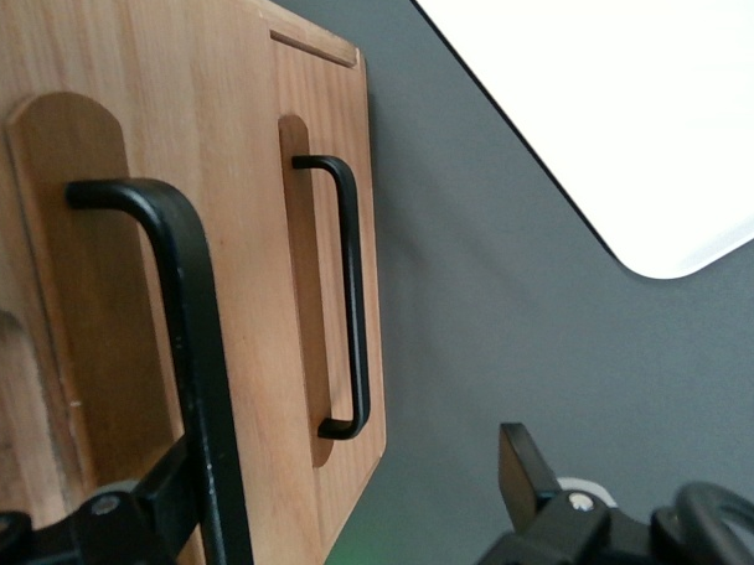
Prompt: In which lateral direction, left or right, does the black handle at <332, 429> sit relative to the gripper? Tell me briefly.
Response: My answer: left.

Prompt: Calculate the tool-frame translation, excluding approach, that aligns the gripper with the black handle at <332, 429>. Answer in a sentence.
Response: It's 0.9 inches left and 2.4 inches down.

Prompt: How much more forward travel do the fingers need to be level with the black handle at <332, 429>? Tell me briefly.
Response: Roughly 5.1 inches.

